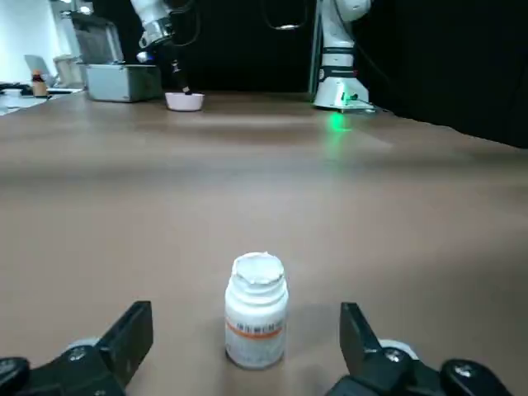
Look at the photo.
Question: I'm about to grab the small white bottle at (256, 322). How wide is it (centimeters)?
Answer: 3.2 centimeters

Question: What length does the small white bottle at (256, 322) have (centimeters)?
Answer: 6.3 centimeters

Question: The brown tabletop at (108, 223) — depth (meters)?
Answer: 0.312 meters

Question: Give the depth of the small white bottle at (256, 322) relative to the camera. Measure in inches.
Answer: 6.2 inches

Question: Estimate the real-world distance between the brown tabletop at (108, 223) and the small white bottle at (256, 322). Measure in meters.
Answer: 0.218 meters

